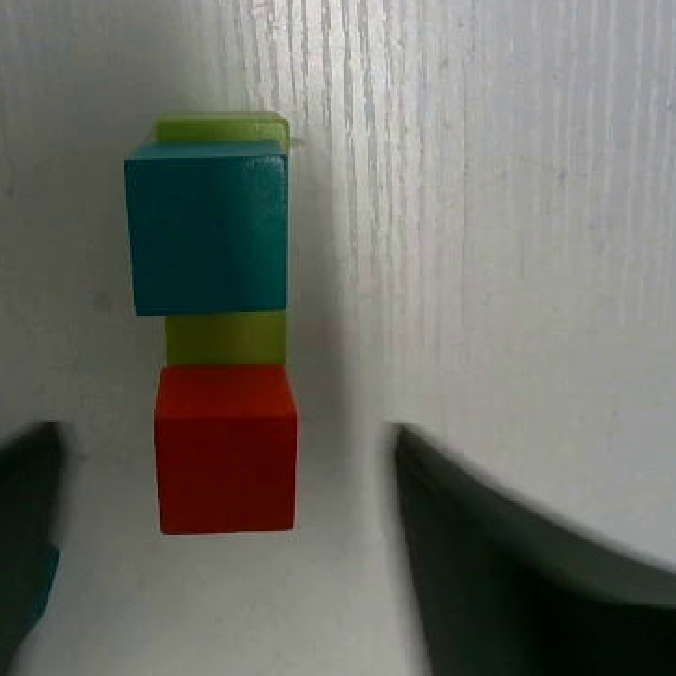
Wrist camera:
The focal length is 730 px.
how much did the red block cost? i can't tell what it cost from a photo.
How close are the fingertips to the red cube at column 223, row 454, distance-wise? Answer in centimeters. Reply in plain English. About 1.9 centimetres.
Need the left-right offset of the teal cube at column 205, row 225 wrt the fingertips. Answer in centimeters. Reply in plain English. 0.2 centimetres to the left to line up with the teal cube at column 205, row 225.
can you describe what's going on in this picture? a camera is looking down at a few coloured blocks on a pale, wood-grained surface. a teal cube sits over some green, with a red cube just below it in the view. blurry dark gripper fingers poke in at the lower left and lower right.
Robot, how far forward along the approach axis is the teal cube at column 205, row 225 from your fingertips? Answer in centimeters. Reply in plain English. Around 0.7 centimetres to go.
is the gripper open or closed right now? it looks open, with its two dark fingers spread apart.
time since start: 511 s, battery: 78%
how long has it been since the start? 511 seconds
